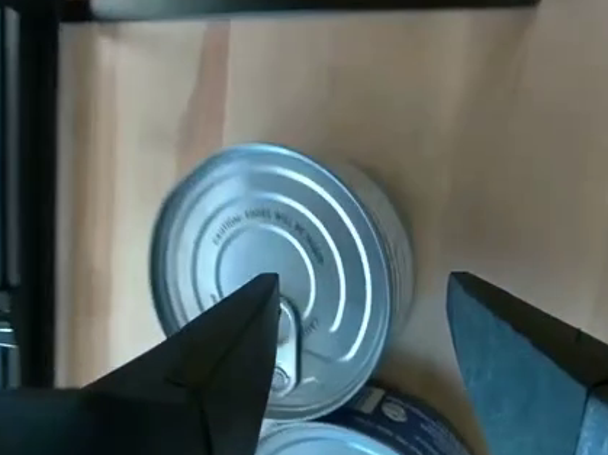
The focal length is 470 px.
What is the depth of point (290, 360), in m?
0.14
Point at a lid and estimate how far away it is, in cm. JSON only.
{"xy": [309, 444], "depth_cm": 14.3}
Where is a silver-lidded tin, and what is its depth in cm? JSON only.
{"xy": [286, 216], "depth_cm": 13.8}
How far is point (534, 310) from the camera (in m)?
0.08
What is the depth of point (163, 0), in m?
0.19
